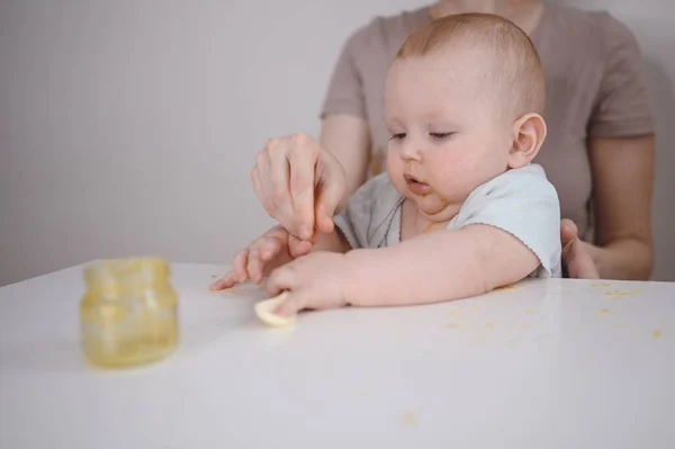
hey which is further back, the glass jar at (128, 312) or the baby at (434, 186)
The baby
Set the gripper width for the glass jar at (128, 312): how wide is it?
0.061 m
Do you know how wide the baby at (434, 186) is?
0.191 m
